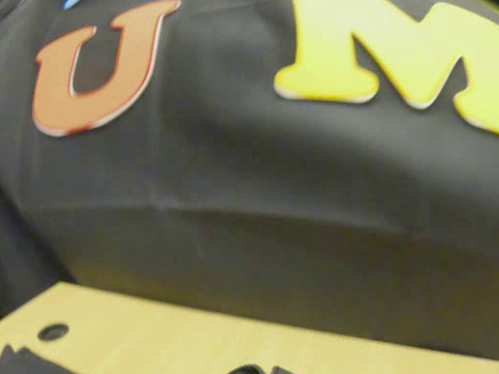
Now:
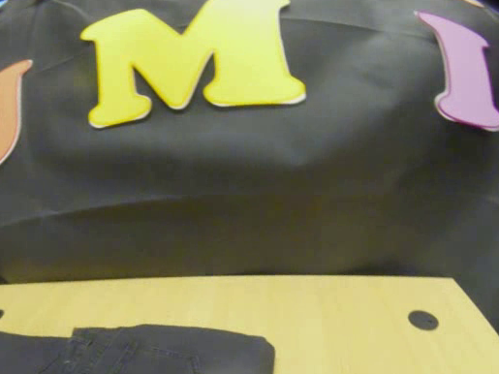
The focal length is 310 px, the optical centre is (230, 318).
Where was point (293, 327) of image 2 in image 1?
out of view
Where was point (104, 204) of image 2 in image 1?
[269, 209]
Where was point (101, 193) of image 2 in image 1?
[270, 192]
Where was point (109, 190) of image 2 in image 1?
[285, 191]
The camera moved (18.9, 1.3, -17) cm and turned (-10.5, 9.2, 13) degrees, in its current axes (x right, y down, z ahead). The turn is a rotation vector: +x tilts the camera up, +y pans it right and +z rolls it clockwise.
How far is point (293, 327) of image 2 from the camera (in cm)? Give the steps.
Match in image 1: out of view, so can't triangulate
Estimated depth ≈ 48.3 cm
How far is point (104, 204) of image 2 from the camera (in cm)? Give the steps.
Match in image 1: (269, 209)
Lens distortion: too large to triangulate
Estimated depth ≈ 52.3 cm
